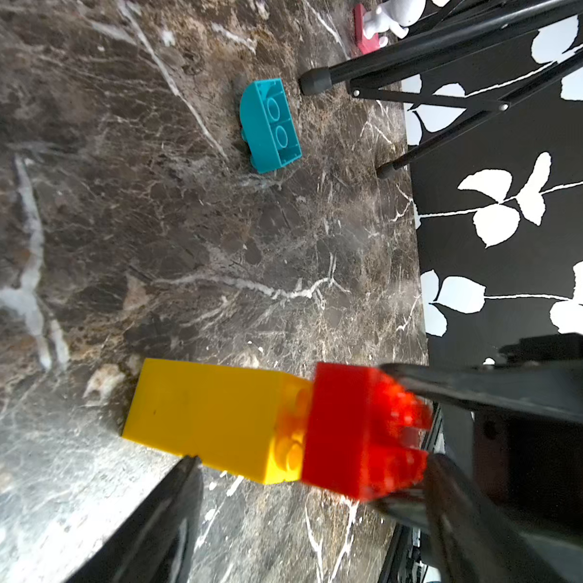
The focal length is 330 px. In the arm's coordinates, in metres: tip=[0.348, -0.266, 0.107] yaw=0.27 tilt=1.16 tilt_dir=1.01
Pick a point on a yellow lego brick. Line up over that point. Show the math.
Yellow lego brick: at (221, 414)
Spot straight below the gripper: (276, 461)
Offset right in the image ≈ -0.002 m
Offset up in the image ≈ 0.012 m
Image right, in the arm's axes = (cos(yaw), sin(yaw)) = (cos(0.27), sin(0.27)) = (0.964, 0.267)
Image up, in the arm's axes = (-sin(yaw), cos(yaw)) = (-0.267, 0.964)
Move = offset right × image right + offset up × image up = -0.002 × (0.964, 0.267) + 0.012 × (-0.267, 0.964) = (-0.005, 0.011) m
Goal = tip + move = (0.348, -0.266) + (-0.005, 0.011) = (0.343, -0.255) m
Length of the move = √((-0.005)² + 0.011²) = 0.012 m
Lined up before the move (within 0.02 m)? 0.012 < 0.02, so yes
